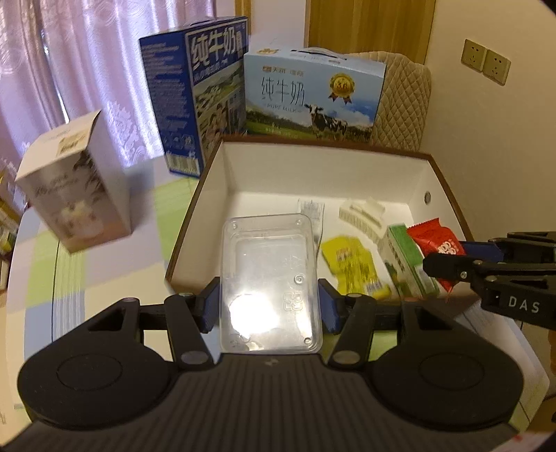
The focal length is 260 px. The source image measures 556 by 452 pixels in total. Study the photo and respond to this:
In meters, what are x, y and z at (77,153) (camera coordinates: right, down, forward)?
(-0.244, -0.085, 0.251)

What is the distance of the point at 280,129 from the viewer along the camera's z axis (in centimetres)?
52.9

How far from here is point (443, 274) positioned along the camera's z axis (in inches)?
6.14

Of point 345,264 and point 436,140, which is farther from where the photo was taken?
point 436,140

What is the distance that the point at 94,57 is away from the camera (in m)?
0.823

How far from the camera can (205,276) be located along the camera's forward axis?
324 mm

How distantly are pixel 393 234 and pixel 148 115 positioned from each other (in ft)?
4.387

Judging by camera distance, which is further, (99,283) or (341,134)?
(341,134)

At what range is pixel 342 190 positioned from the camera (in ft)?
1.411

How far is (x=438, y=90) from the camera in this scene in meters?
0.674

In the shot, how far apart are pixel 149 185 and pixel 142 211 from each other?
0.225ft

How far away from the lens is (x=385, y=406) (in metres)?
0.041

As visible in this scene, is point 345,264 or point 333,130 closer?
point 345,264

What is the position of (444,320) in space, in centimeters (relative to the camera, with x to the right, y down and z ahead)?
(6.0, 3.5, 7.1)

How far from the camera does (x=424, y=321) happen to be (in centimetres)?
7.9

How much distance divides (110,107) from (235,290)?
4.421 ft

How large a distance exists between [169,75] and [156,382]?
0.400 meters
